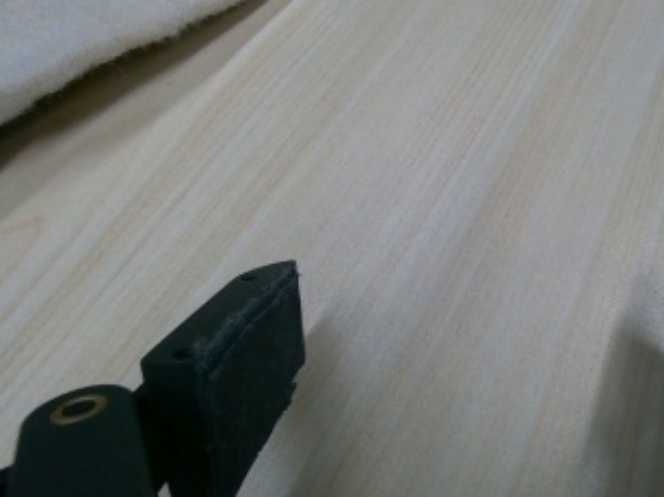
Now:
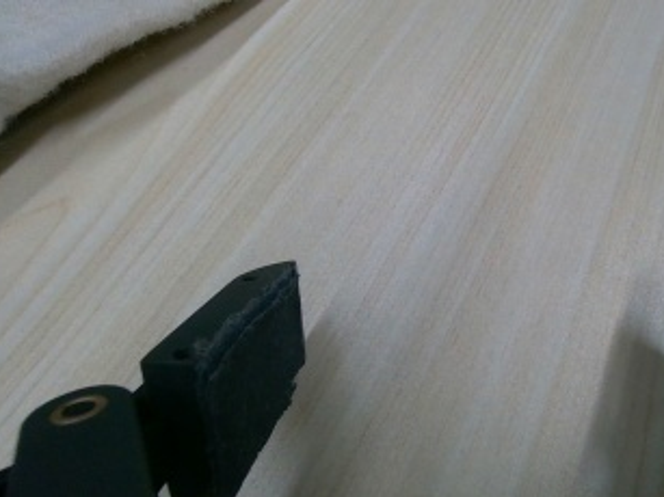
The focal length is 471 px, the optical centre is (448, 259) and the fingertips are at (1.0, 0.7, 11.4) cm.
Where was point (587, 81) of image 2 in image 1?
[582, 102]
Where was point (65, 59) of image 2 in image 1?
[41, 76]
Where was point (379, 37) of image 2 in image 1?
[369, 53]
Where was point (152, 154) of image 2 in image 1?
[130, 173]
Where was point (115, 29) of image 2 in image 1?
[95, 44]
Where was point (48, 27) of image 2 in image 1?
[25, 42]
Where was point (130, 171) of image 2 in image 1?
[108, 191]
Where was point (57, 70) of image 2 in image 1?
[32, 87]
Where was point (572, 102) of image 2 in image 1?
[565, 125]
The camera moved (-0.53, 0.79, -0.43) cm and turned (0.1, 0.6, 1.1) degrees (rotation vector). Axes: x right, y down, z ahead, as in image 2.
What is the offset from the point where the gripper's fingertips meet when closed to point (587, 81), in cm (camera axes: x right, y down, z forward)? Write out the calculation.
Same point in image 1: (582, 102)
Lens distortion: small
Corrected for the turn = (582, 102) rotated by (-0.1, -0.6, -1.1) degrees = (574, 101)
Parallax in y = 101 − 81 = 20 px
Pixels from centre = 101 − 259 = -158 px
Depth = (focal length × move down − pixels from centre × move ahead) / parallax = (471 × 0.79 − (-158) × (-0.43)) / 20 = (372.09 − 67.94) / 20 = 304.15 / 20 = 15.2 cm
Right of the camera = (x − centre x) × depth / focal length = (587 − 448) × 15.2 / 471 = 4.5 cm
Down from the camera = (y − centre y) × depth / focal length = (81 − 259) × 15.2 / 471 = -5.7 cm
Offset = (right, down, depth) − fingertips = (4.5, -5.7, 15.2) − (1.0, 0.7, 11.4) = (3.5, -6.4, 3.8) cm
Would the fingertips close on that exact spot? no
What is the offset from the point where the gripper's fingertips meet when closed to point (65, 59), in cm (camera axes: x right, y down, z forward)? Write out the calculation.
Same point in image 1: (41, 76)
Lens distortion: small
Corrected for the turn = (41, 76) rotated by (-0.1, -0.6, -1.1) degrees = (29, 83)
Parallax in x = 29 − 65 = -36 px
Pixels from centre = 29 − 448 = -419 px
Depth = (focal length × move right − pixels from centre × move ahead) / parallax = (471 × (-0.53) − (-419) × (-0.43)) / (-36) = (-249.63 − 180.17) / (-36) = -429.8 / (-36) = 11.9 cm
Right of the camera = (x − centre x) × depth / focal length = (65 − 448) × 11.9 / 471 = -9.7 cm
Down from the camera = (y − centre y) × depth / focal length = (59 − 259) × 11.9 / 471 = -5.1 cm
Offset = (right, down, depth) − fingertips = (-9.7, -5.1, 11.9) − (1.0, 0.7, 11.4) = (-10.7, -5.8, 0.5) cm
Would the fingertips close on that exact spot? no
